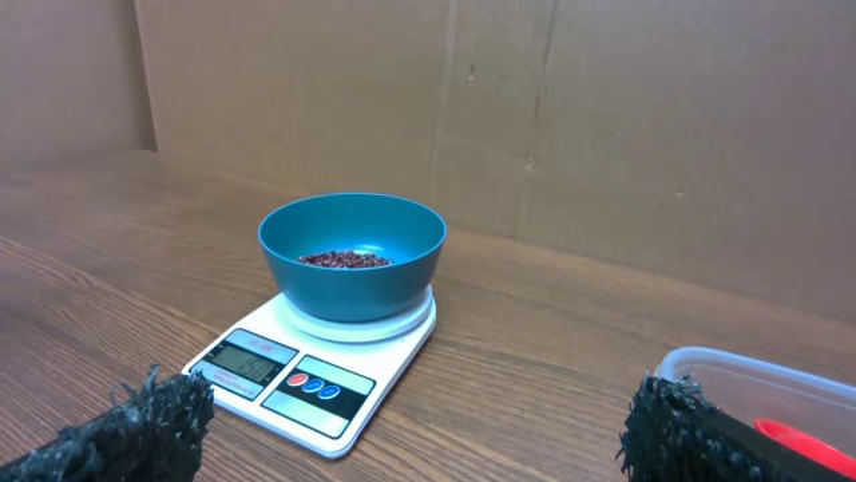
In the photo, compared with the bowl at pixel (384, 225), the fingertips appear lower.
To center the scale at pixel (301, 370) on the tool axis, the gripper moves 9.8 cm left and 16.3 cm down.
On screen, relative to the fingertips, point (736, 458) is lower.
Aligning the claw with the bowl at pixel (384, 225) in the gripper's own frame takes 4.6 cm left and 11.1 cm down.
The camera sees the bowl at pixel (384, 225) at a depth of 47.1 cm.
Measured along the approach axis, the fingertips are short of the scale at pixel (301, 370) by 19.3 cm.
